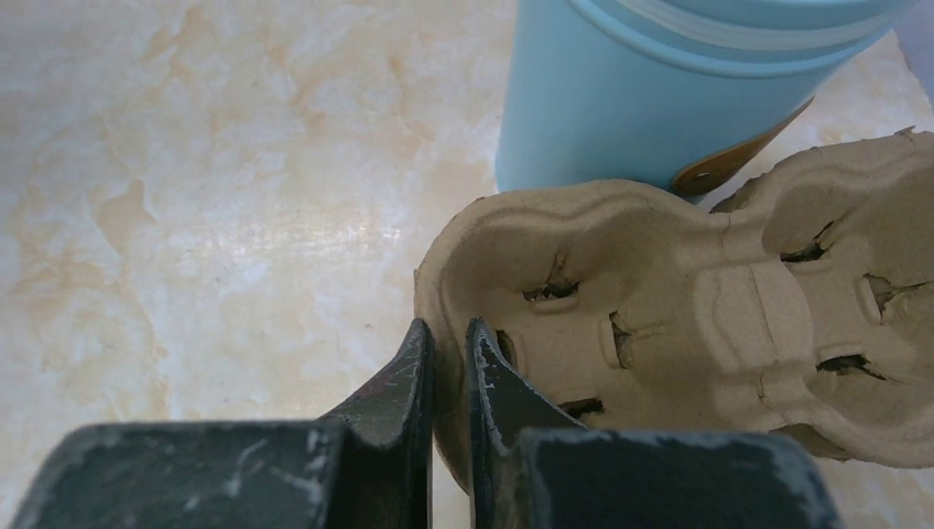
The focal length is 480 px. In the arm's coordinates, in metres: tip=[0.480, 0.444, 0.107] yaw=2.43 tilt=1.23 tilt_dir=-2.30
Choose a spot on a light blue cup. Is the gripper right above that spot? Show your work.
Light blue cup: pixel (653, 82)
Going straight down, the gripper lands at: (454, 333)
Offset right in the picture: about 0.052 m
Offset up in the picture: about 0.059 m
Picture right, in the arm's axes = (cos(yaw), sin(yaw)) = (cos(2.43), sin(2.43)) = (-0.757, 0.653)
Picture up, in the arm's axes = (-sin(yaw), cos(yaw)) = (-0.653, -0.757)
Move = offset right * picture right + offset up * picture up = 0.052 * (-0.757, 0.653) + 0.059 * (-0.653, -0.757) = (-0.078, -0.011) m
New position = tip + move = (0.480, 0.444) + (-0.078, -0.011) = (0.402, 0.433) m
Distance to move = sqrt((-0.078)^2 + (-0.011)^2) = 0.079 m
Lined up (within 0.02 m)? 0.079 >= 0.02, so no
